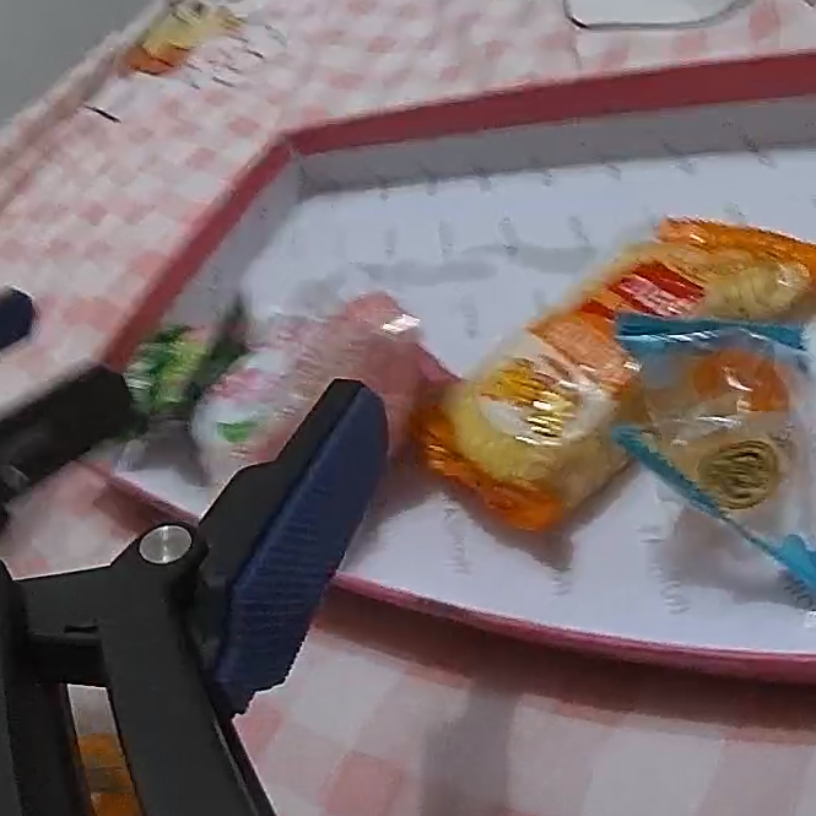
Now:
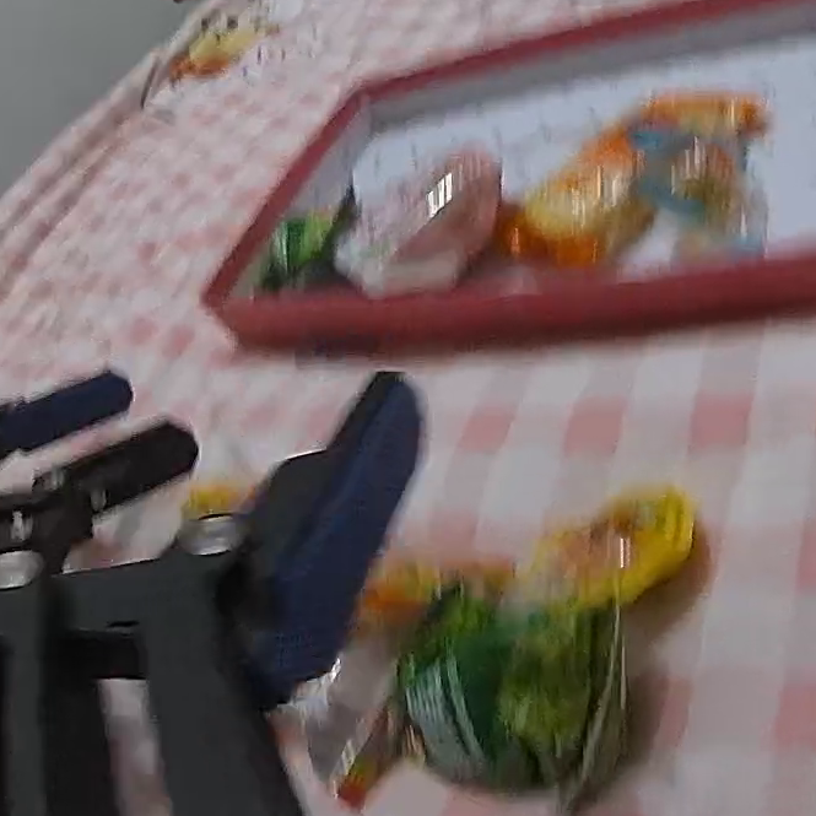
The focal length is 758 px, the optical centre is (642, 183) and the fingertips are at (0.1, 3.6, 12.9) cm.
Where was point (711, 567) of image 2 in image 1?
out of view
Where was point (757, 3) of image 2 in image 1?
out of view
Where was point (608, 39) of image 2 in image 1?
[613, 107]
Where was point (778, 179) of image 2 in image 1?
out of view
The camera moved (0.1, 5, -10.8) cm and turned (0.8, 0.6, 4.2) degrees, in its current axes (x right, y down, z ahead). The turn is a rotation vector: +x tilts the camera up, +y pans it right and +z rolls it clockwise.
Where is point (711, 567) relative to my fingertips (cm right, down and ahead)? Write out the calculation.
Match in image 1: out of view, so can't triangulate
Depth ≈ 15.8 cm
Right of the camera ≈ 1.6 cm
Down from the camera ≈ 8.9 cm
From the fingertips = (right, down, depth) - fingertips = (1.6, 8.9, 15.8) - (0.1, 3.6, 12.9) = (1.5, 5.3, 2.9) cm
Between the fingers? no
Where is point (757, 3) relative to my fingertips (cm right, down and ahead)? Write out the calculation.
Match in image 1: out of view, so can't triangulate
Depth ≈ 33.8 cm
Right of the camera ≈ 5.3 cm
Down from the camera ≈ -8.3 cm
From the fingertips = (right, down, depth) - fingertips = (5.3, -8.3, 33.8) - (0.1, 3.6, 12.9) = (5.2, -11.9, 20.9) cm
Between the fingers? no
